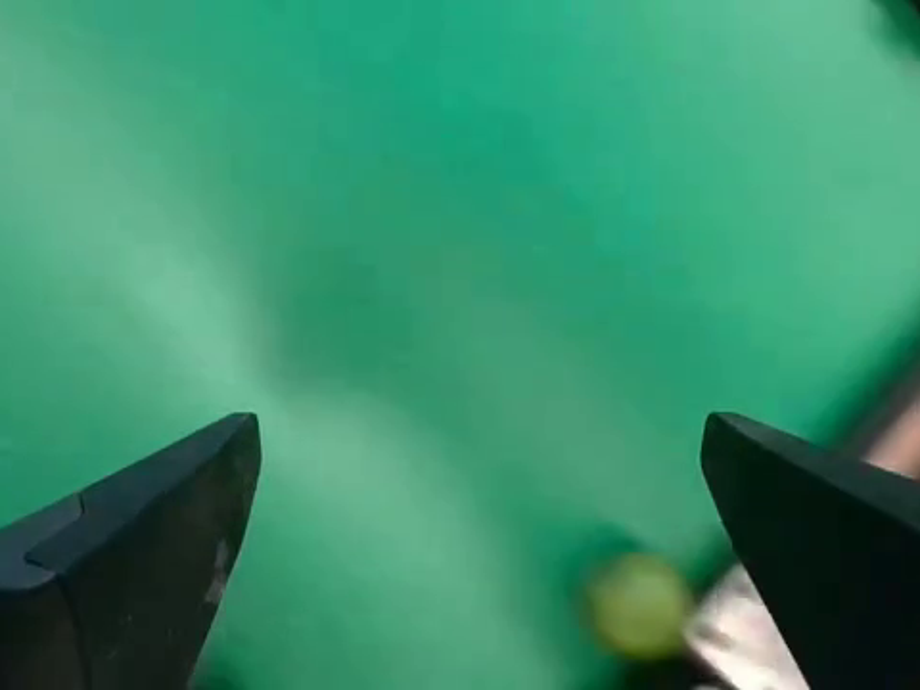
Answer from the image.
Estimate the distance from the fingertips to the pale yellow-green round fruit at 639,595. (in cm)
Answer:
24.5
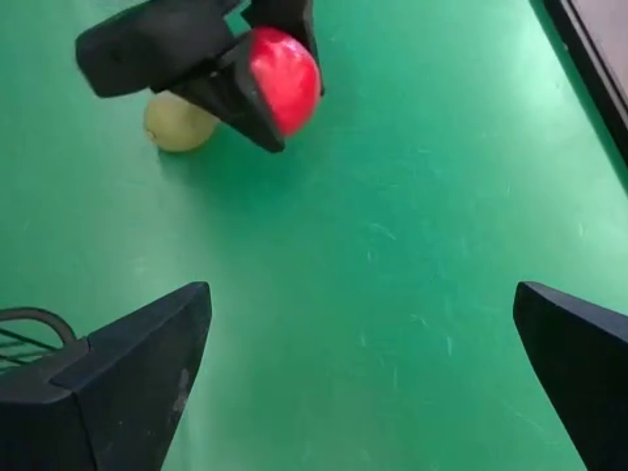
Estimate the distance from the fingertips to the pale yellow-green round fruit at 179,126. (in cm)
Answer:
25.2
